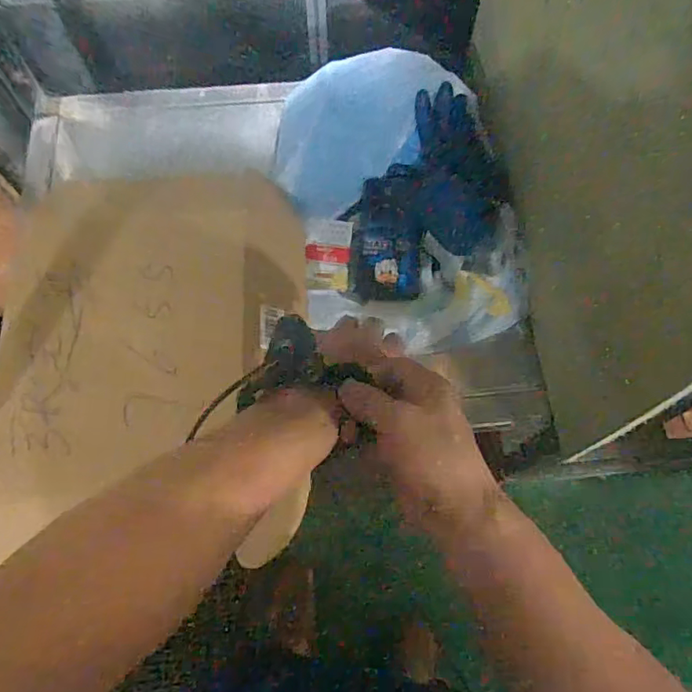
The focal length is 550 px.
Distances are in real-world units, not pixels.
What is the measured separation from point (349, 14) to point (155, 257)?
1.592 ft

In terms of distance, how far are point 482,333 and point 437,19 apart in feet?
1.554

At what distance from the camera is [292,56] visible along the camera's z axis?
2.814ft

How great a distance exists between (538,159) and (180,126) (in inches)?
20.07

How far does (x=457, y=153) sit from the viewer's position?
703 millimetres

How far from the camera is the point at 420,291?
680 millimetres

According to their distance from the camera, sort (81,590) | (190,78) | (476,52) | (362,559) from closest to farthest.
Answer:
(81,590), (362,559), (476,52), (190,78)

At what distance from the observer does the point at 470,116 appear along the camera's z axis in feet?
2.292

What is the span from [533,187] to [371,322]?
31.2 cm

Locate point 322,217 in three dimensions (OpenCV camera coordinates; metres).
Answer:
(-0.029, -0.160, 0.683)

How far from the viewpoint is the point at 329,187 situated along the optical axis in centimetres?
68.6

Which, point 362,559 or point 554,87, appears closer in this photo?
point 362,559

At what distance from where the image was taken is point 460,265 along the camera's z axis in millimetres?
683

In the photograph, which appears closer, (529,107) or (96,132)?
(529,107)

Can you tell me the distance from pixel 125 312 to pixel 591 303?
512 millimetres

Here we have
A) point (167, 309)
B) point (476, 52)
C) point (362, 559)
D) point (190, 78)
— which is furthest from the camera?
point (190, 78)

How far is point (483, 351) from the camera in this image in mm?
663

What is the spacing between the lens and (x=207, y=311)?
59.2 centimetres

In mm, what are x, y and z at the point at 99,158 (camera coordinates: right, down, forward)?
(-363, -277, 818)

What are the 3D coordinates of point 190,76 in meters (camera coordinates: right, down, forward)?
(-0.247, -0.429, 0.874)

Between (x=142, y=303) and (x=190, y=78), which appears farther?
(x=190, y=78)

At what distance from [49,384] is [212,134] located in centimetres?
44.1

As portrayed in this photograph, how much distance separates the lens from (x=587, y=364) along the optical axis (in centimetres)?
61.5
